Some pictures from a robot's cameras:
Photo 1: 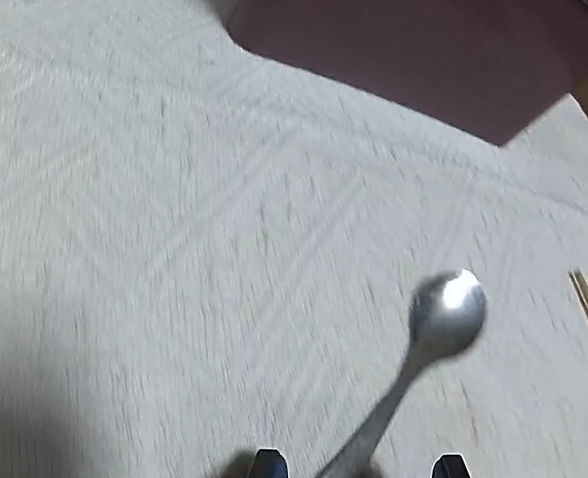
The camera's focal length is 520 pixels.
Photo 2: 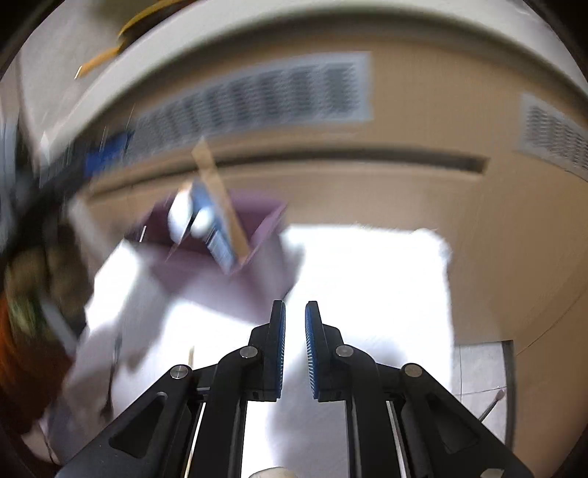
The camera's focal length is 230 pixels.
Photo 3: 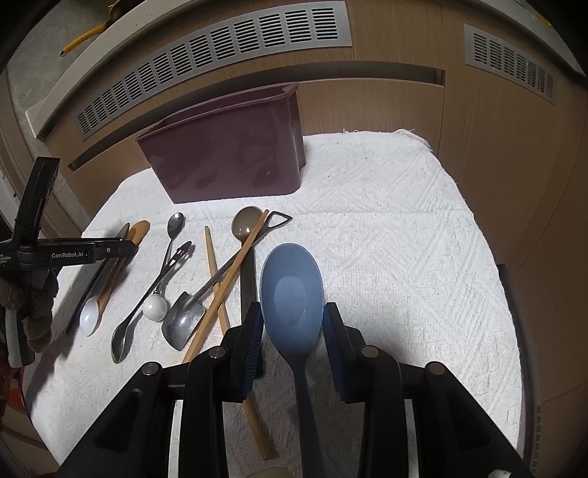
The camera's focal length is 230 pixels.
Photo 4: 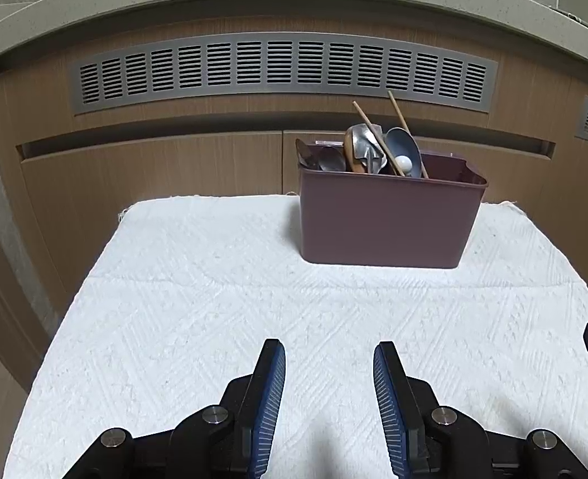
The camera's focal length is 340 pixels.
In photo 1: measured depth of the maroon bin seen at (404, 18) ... 21.1 cm
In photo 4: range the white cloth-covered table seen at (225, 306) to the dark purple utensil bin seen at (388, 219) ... 17.5 cm
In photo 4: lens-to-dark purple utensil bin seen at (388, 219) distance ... 32.5 cm
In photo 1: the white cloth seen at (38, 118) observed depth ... 14.9 cm
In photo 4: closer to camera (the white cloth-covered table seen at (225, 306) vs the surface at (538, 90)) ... The white cloth-covered table seen at (225, 306)
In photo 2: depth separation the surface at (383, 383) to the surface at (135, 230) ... 16.1 cm
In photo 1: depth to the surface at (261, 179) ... 17.8 cm
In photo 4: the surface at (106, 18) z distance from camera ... 33.4 cm
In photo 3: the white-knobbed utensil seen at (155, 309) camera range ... 15.0 cm
